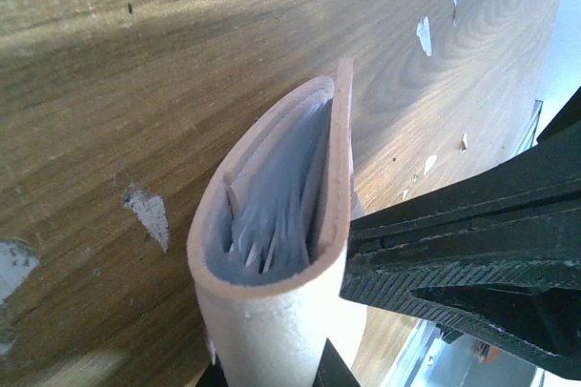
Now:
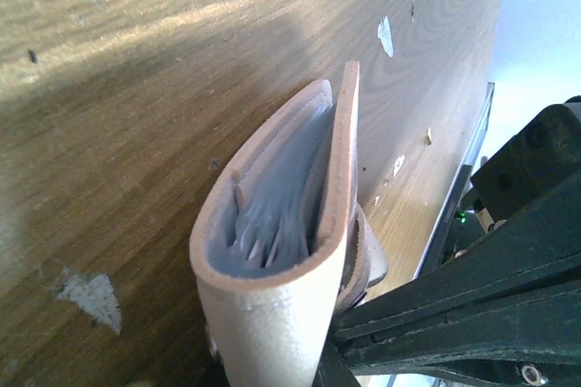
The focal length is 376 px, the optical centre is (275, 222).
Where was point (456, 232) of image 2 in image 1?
hidden
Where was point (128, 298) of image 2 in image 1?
[175, 223]
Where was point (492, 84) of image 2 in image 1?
[540, 102]
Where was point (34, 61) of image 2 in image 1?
[131, 12]
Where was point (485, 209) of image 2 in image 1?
hidden
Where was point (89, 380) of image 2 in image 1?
[138, 285]
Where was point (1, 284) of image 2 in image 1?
[87, 183]
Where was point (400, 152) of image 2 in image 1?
[432, 152]
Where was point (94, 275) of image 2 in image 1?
[152, 195]
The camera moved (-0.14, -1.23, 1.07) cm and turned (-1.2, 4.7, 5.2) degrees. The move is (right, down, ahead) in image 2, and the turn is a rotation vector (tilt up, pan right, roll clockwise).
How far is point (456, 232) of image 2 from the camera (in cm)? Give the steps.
Match in image 1: hidden, so can't triangulate
Depth by eye ≈ 37.0 cm
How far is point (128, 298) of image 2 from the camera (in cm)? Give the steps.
Match in image 1: (175, 223)
Lens distortion: small
With the camera's turn undone = (175, 223) rotated by (1.2, -4.7, -5.2) degrees = (141, 226)
Shift in y = 226 - 298 = -72 px
Pixels from centre = 226 - 222 = 4 px
Depth = (focal length · move down - pixels from centre · move ahead) / shift = (376 · (-1.23) - 4 · 1.07) / (-72) = (-462.48 - 4.28) / (-72) = -466.76 / (-72) = 6.5 cm
